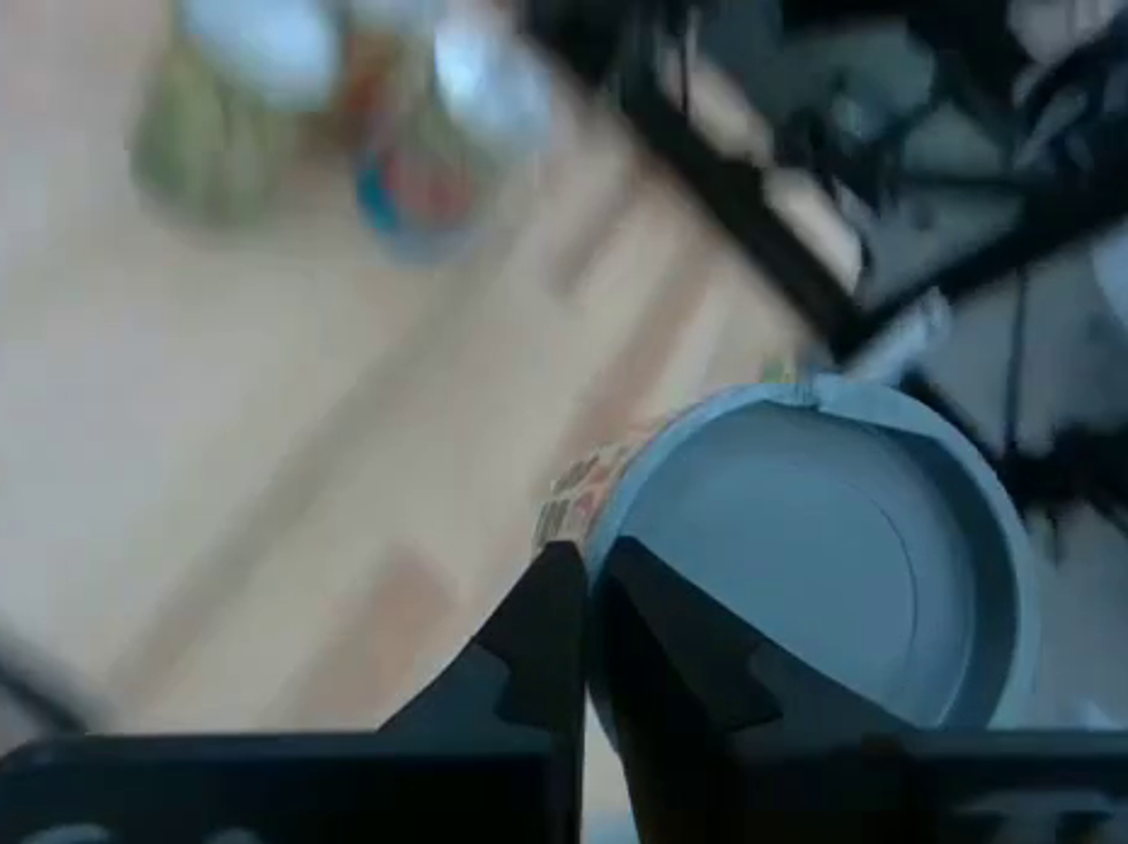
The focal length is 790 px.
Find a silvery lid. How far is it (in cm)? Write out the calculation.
Pixel: (265, 35)
Edge pixels: (202, 50), (338, 50)
Span in pixels = 338 - 202 = 136 px
Real span ≈ 5.6 cm
Depth = focal length × real span / span in pixels = 790 × 5.6 / 136 = 32.5 cm
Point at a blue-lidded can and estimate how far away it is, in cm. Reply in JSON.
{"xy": [459, 129], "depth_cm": 36.0}
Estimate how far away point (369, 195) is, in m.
0.419
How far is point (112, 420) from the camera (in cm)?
32.0
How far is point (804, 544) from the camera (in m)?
0.120
